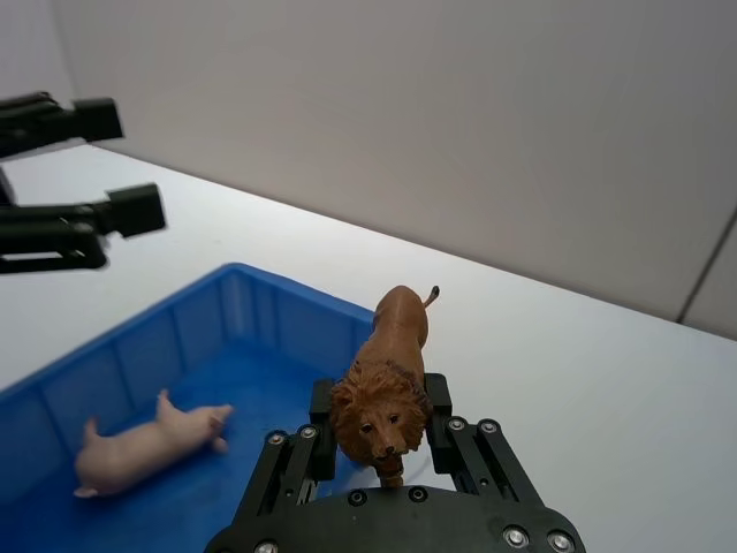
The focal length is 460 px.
Say which is nearer to the lens: the brown lion at (390,381) or the blue box at (248,304). Answer in a sentence.

Looking at the brown lion at (390,381) and the blue box at (248,304), what sits nearer the lens is the brown lion.

If you stretched a string from the point at (159,339) straight to the brown lion at (390,381), how long would it be? Reply in plain English.

Straight-line distance, the point at (159,339) to the brown lion at (390,381): 23.6 cm.

Give the depth of the point at (431,135) relative to the camera. Tell me briefly.

The camera depth at the point at (431,135) is 50.4 cm.

Is the pale pink pig at (144,447) at a shallower depth than the point at (159,339)? Write 1 for yes and 0 for no.

1

